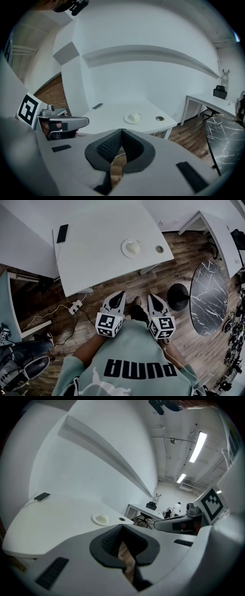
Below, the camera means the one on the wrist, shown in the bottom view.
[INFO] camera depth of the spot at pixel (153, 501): 4442 mm
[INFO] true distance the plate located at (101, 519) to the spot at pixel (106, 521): 36 mm
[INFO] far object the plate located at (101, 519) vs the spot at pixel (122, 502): The spot at pixel (122, 502)
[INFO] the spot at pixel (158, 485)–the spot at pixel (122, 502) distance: 4492 mm
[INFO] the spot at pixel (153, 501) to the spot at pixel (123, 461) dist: 4528 mm
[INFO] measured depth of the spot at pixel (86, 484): 617 mm
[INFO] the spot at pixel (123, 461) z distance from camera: 849 mm
